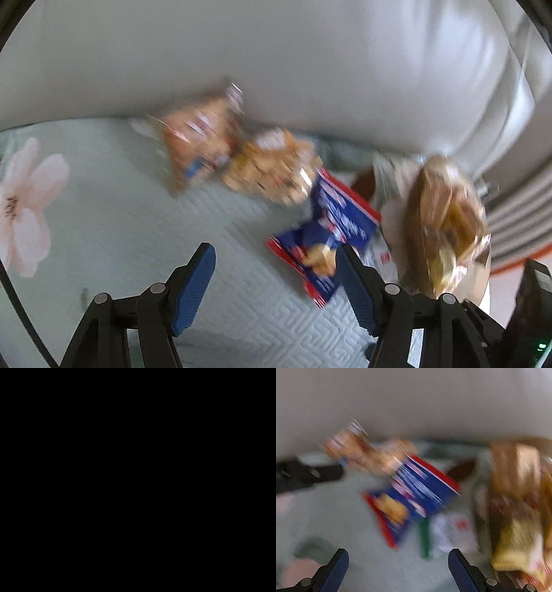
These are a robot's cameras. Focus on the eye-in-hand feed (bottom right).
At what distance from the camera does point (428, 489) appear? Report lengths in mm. Close to 196 mm.
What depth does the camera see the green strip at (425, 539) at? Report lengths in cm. Estimated at 17 cm.
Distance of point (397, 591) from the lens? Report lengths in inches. I'd say 6 in.
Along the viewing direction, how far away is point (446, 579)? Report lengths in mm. Estimated at 140 mm.
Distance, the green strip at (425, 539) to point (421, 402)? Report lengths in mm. It's about 220 mm.
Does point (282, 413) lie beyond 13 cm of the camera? Yes
